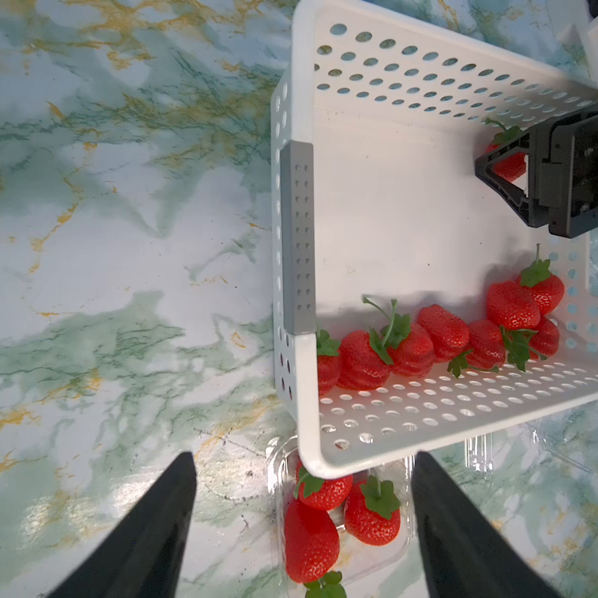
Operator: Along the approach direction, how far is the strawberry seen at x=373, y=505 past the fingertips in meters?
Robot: 0.080 meters
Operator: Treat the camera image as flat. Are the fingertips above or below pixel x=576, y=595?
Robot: above
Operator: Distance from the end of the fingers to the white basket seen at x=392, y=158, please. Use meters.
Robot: 0.235 meters
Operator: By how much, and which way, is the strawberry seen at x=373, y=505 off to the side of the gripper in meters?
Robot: right by 0.053 meters
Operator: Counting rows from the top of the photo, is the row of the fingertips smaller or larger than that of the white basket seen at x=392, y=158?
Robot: larger
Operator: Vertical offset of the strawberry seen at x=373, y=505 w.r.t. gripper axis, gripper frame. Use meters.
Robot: down by 0.147 meters
